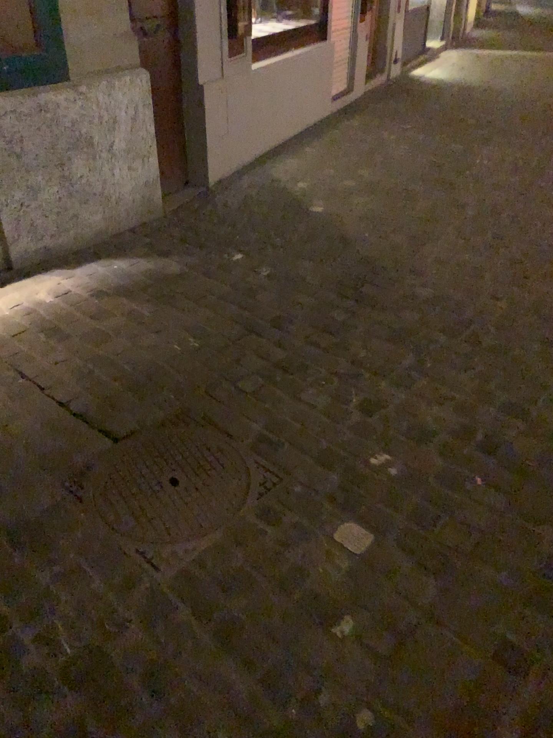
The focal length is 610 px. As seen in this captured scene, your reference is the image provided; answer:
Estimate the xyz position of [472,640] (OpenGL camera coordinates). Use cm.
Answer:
(46, -66, -144)

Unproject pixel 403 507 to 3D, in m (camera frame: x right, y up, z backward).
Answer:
(0.37, -0.43, -1.79)

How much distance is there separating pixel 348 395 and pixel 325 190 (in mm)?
2363

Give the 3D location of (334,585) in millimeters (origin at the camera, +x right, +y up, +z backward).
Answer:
(149, -569, -1554)

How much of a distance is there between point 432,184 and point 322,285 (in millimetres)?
1951

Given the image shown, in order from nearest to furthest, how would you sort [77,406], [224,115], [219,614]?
[219,614] → [77,406] → [224,115]

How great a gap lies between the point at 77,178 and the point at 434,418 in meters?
2.12

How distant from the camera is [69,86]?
9.45 ft

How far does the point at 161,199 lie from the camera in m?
3.67

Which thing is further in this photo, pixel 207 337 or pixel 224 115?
pixel 224 115

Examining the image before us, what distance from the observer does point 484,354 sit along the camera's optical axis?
2.50 m

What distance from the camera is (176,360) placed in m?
2.38

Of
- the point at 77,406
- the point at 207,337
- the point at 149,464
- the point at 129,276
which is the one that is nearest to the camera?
the point at 149,464

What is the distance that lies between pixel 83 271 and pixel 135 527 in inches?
67.5

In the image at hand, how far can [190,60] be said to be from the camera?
3660mm

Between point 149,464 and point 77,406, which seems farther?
point 77,406

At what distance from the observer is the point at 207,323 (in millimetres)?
2637

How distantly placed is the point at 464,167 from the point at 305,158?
1.27 metres

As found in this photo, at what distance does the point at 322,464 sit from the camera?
1929 millimetres

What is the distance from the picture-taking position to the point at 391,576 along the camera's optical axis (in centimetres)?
158

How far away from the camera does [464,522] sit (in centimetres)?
175

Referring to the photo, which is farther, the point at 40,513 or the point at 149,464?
the point at 149,464

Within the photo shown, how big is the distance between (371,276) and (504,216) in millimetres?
1378
